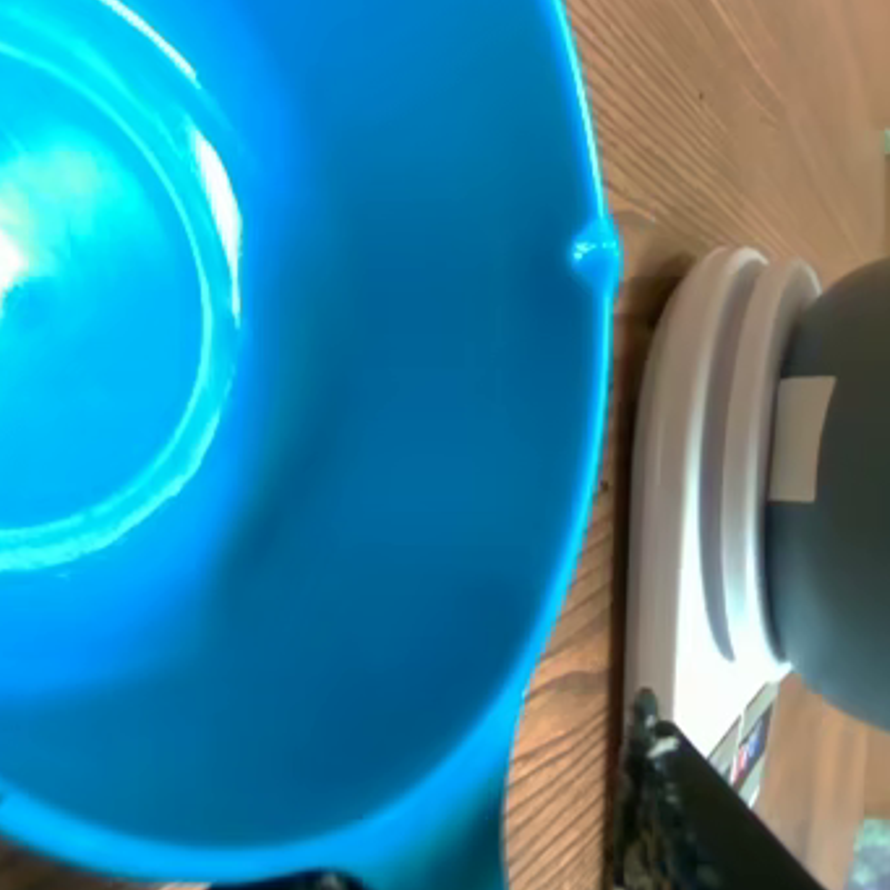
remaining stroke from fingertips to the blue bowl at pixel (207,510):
0.8 inches
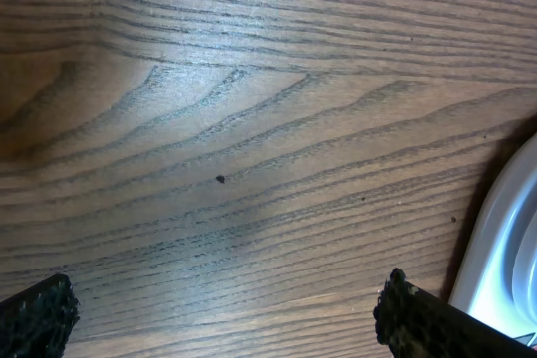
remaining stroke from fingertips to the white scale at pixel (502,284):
3.2 inches
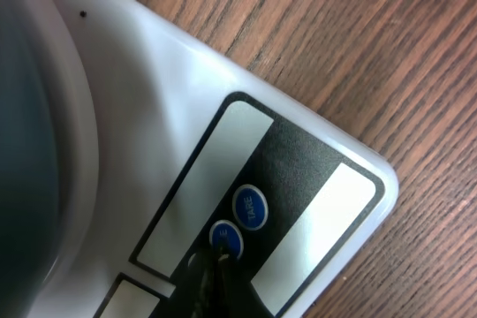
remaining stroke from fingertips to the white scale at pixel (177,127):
0.5 inches
